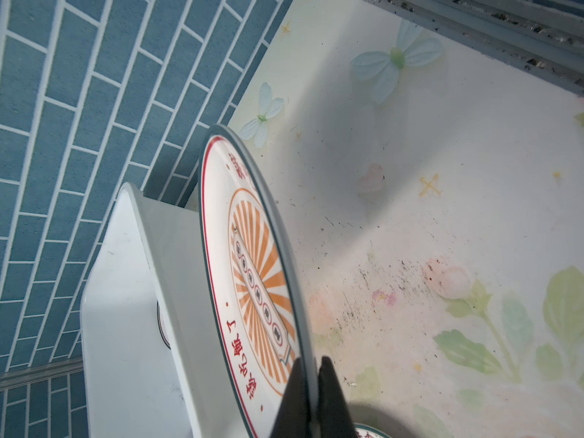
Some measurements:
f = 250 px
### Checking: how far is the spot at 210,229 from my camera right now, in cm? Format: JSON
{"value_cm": 19}

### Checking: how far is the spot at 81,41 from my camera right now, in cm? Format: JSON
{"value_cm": 38}

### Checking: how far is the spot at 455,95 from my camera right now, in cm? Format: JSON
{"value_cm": 25}

